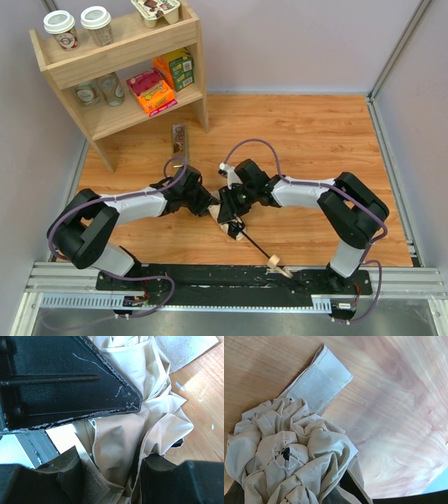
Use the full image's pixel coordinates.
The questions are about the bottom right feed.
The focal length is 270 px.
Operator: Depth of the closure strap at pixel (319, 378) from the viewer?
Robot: About 0.139 m from the camera.
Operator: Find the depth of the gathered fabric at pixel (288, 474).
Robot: That's 0.104 m.
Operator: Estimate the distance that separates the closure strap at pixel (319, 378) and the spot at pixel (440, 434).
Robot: Straight line: 0.304 m.
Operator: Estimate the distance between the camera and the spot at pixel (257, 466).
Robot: I'd say 0.109 m.
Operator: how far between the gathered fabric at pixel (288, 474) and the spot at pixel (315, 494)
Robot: ~0.014 m
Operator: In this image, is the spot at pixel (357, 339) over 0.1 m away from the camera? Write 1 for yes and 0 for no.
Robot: 1
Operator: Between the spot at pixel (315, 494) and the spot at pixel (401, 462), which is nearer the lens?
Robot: It looks like the spot at pixel (315, 494) is nearer.
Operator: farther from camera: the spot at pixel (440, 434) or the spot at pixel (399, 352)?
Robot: My answer is the spot at pixel (440, 434).
